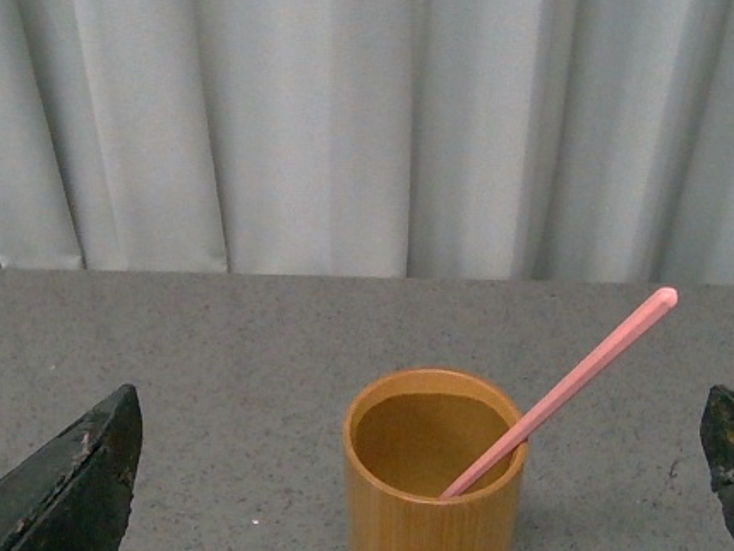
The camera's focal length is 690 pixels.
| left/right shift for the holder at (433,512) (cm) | right by 2.4 |
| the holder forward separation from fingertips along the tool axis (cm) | 11.1 |
